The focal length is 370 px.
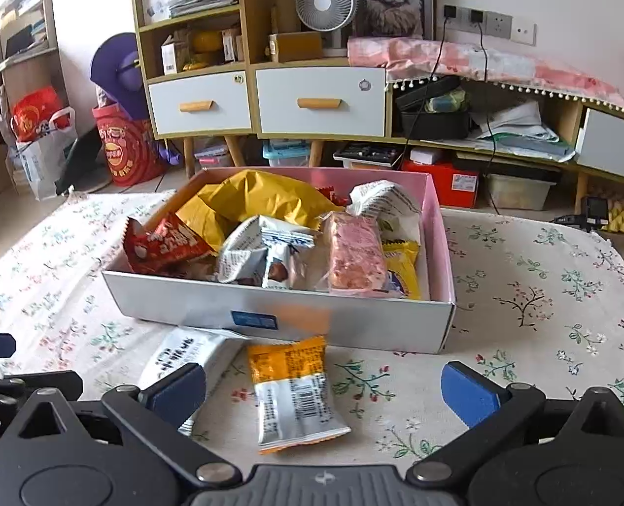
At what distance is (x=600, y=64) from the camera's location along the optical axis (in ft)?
2.718

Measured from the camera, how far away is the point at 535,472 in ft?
0.152

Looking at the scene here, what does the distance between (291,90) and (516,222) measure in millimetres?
788

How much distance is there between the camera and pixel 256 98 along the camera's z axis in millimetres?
1004

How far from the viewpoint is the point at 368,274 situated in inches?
8.85

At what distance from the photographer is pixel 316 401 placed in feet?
0.631

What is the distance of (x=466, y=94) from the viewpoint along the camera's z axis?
0.836 meters

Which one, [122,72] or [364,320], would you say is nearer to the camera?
[364,320]

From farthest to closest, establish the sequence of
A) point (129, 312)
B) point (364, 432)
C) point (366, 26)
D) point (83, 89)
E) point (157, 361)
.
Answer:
1. point (83, 89)
2. point (366, 26)
3. point (129, 312)
4. point (157, 361)
5. point (364, 432)

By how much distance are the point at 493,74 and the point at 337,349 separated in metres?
0.897

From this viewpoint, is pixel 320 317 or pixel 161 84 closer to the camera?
pixel 320 317

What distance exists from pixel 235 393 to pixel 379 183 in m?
0.210

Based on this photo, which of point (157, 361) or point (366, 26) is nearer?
point (157, 361)

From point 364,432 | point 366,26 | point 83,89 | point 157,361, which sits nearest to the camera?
point 364,432

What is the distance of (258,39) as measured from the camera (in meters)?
0.953

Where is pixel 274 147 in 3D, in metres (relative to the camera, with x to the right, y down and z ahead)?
(-0.120, -0.340, 1.149)

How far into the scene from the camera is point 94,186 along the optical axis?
4.539ft

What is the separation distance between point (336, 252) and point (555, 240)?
26.8 centimetres

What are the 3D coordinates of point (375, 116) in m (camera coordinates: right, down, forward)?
(0.172, -0.379, 0.953)

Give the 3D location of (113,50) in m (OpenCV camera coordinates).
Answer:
(-0.715, -0.743, 1.031)

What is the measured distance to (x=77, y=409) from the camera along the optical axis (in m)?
0.072

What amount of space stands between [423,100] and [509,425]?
3.135ft

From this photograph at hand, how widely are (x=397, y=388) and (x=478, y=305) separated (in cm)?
10.5
